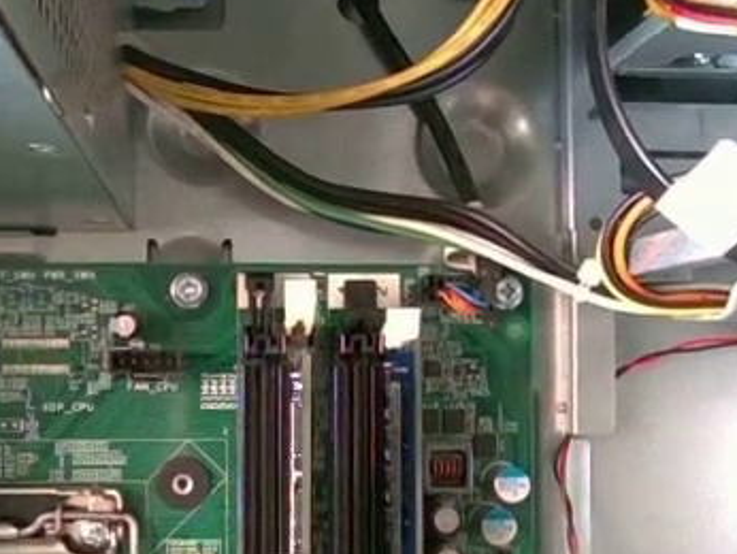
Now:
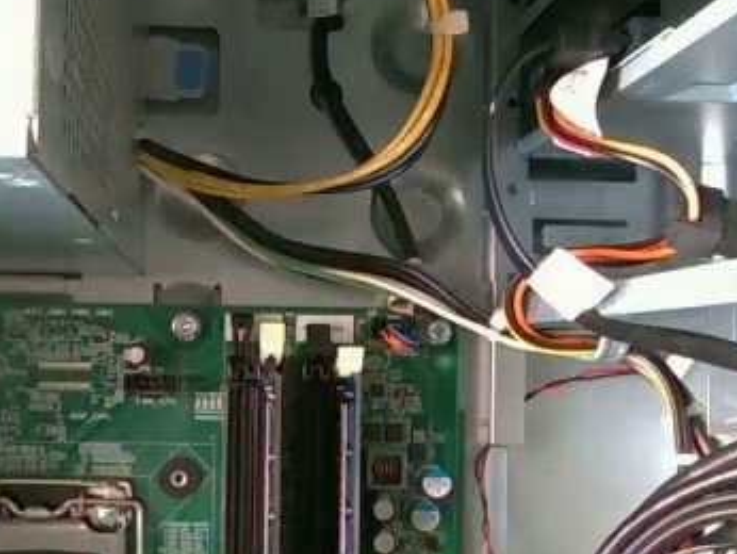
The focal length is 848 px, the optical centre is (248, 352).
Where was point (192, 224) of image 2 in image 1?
[194, 163]
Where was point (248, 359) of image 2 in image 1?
[269, 328]
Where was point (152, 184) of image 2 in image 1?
[142, 109]
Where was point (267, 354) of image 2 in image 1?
[294, 322]
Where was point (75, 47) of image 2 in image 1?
out of view
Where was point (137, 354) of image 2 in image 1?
[127, 325]
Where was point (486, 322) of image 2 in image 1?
[573, 276]
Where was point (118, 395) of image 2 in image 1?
[103, 379]
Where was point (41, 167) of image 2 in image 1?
out of view
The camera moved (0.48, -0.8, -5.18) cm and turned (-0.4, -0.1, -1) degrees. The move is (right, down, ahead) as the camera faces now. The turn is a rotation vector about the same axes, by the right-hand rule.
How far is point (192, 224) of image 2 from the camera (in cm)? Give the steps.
Match in image 1: (194, 163)
Lens distortion: small
Without the rotation = (194, 163) rotated by (0.4, 0.1, 1) degrees = (199, 156)
Disparity in y = 156 - 224 = -68 px
Pixels from centre = 156 - 352 = -196 px
Depth = (focal length * move down - pixels from centre * move ahead) / disparity = (848 * (-0.8) - (-196) * (-5.18)) / (-68) = (-678.4 - 1015.28) / (-68) = -1693.68 / (-68) = 24.9 cm
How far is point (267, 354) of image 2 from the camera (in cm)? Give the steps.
Match in image 1: (294, 322)
Lens distortion: small
Without the rotation = (294, 322) rotated by (0.4, 0.1, 1) degrees = (296, 317)
Disparity in y = 317 - 354 = -37 px
Pixels from centre = 317 - 352 = -35 px
Depth = (focal length * move down - pixels from centre * move ahead) / disparity = (848 * (-0.8) - (-35) * (-5.18)) / (-37) = (-678.4 - 181.3) / (-37) = -859.7 / (-37) = 23.2 cm
